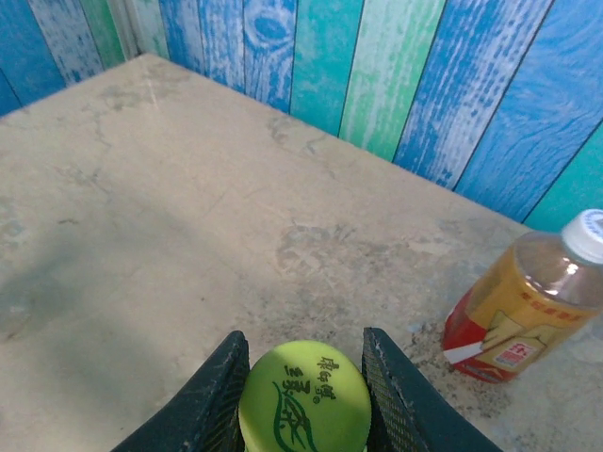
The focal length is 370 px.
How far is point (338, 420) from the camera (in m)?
0.078
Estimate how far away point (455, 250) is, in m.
0.430
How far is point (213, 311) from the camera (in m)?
0.365
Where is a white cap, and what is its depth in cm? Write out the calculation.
Location: (586, 235)
Endpoints: (581, 211), (581, 259)
Size in the image = 259 - 211 = 48 px
True size ~ 2.9 cm
Distance = focal length * true size / size in the image = 370 * 2.9 / 48 = 22.4 cm
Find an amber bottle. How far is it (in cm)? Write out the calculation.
Location: (523, 306)
Endpoints: (502, 255), (565, 339)
Size in the image = sqrt((565 - 502)**2 + (339 - 255)**2) = 105 px
True size ~ 7.1 cm
Distance = focal length * true size / size in the image = 370 * 7.1 / 105 = 25.0 cm
